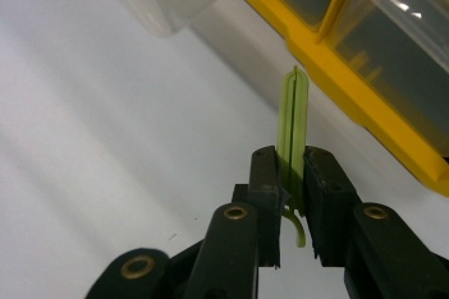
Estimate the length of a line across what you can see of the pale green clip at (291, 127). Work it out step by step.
Real span: about 4.7 cm
Edges: (290, 220), (293, 70)
Span in the image = sqrt((293 - 290)^2 + (220 - 70)^2) = 150 px
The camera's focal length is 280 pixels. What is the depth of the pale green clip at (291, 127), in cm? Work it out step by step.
Distance = focal length * real span / span in the image = 280 * 4.7 / 150 = 8.8 cm
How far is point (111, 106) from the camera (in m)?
0.199
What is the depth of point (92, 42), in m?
0.207
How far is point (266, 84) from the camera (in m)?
0.210
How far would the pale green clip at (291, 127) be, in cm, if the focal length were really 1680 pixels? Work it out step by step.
Distance = focal length * real span / span in the image = 1680 * 4.7 / 150 = 52.6 cm
